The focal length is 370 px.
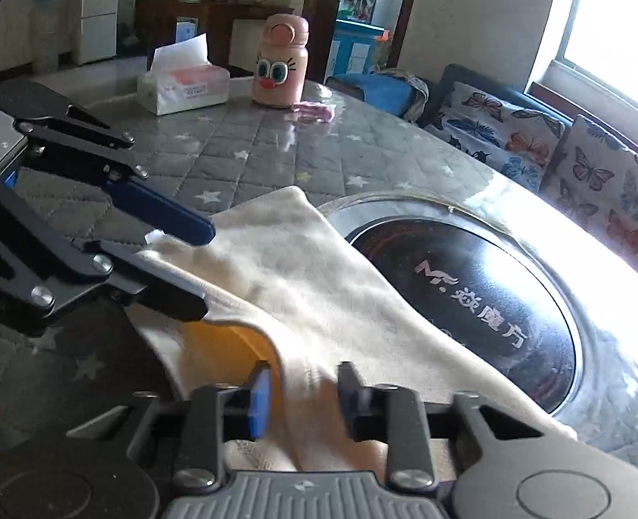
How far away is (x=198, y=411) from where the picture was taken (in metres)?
0.08

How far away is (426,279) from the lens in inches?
11.86

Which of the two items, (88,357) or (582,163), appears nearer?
(88,357)

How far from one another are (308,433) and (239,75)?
337.0 centimetres

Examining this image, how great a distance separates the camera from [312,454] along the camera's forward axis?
135 millimetres

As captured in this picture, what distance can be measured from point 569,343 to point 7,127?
421 mm

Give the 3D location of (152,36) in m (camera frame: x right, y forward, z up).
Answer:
(-1.890, 3.412, 2.630)

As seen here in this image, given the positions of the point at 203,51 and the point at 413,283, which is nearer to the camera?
the point at 413,283

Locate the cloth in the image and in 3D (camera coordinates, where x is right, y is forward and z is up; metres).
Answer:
(333, 284), at (0.009, 0.241, -0.016)

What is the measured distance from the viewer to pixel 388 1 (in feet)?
11.30

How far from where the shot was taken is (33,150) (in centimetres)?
12.1

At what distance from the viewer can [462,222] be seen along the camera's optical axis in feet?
1.28

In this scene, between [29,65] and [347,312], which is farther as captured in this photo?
[29,65]

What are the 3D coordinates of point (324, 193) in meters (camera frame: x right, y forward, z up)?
(0.005, 0.369, 0.066)

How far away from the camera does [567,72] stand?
1.79m

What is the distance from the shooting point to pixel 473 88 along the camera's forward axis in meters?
1.60

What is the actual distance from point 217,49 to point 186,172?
3.07 meters

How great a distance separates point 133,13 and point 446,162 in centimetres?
488.2
